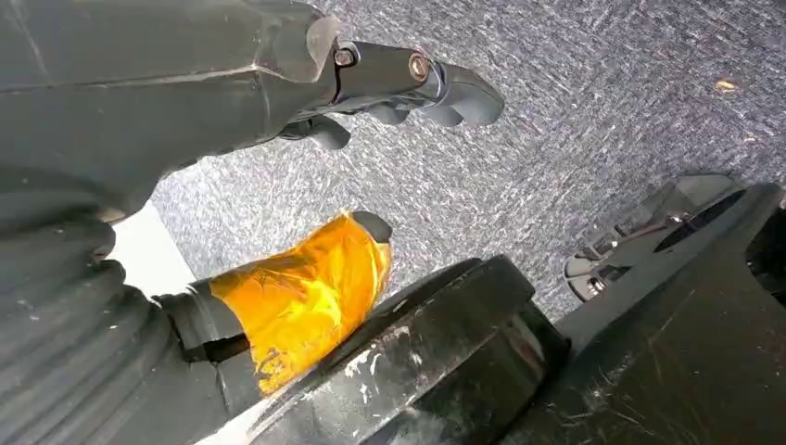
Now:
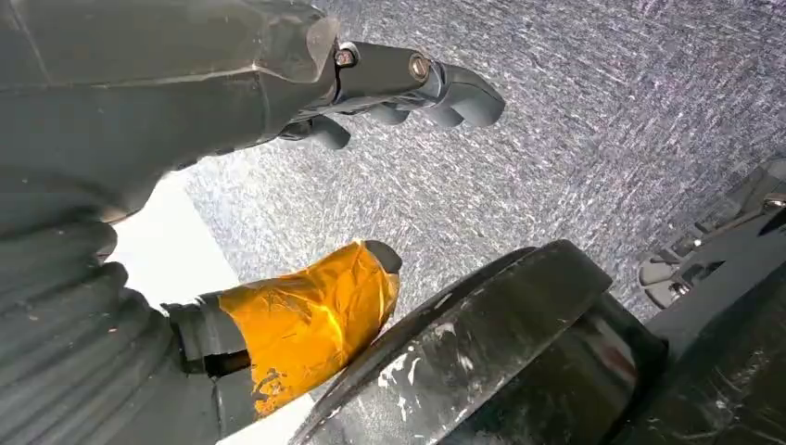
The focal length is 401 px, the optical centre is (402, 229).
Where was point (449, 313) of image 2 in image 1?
[405, 318]
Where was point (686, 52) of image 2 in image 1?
[623, 70]
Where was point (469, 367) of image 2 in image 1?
[419, 362]
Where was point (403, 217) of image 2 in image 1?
[353, 196]
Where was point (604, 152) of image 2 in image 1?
[546, 153]
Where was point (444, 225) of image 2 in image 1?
[393, 208]
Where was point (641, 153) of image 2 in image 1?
[577, 158]
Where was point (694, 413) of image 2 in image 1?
[579, 401]
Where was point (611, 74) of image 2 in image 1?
[558, 81]
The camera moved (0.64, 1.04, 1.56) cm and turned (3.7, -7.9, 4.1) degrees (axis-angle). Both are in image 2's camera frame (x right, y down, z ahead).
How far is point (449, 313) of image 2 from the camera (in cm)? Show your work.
In image 1: (405, 318)
Lens distortion: small
With the camera's turn undone = (405, 318) rotated by (-3.7, 7.9, -4.1) degrees = (469, 344)
Disparity in y = 344 - 313 = 31 px
Pixels from centre = 344 - 229 = 115 px
Depth = (focal length × move down - pixels from centre × move ahead) / disparity = (401 × 1.04 - 115 × 1.56) / 31 = (417.04 - 179.4) / 31 = 237.64 / 31 = 7.7 cm
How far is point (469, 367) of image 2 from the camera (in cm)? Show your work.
In image 1: (419, 362)
Lens distortion: small
With the camera's turn undone = (419, 362) rotated by (-3.7, 7.9, -4.1) degrees = (487, 390)
Disparity in y = 390 - 367 = 23 px
Pixels from centre = 390 - 229 = 161 px
Depth = (focal length × move down - pixels from centre × move ahead) / disparity = (401 × 1.04 - 161 × 1.56) / 23 = (417.04 - 251.16) / 23 = 165.88 / 23 = 7.2 cm
